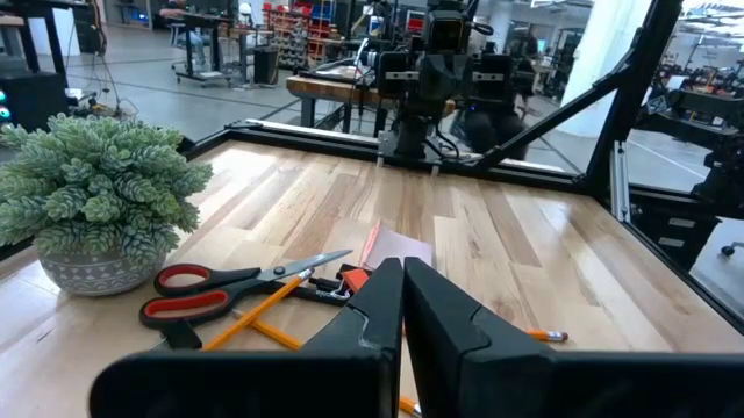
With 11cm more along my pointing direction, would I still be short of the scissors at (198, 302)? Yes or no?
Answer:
Yes
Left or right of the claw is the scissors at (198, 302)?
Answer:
Left
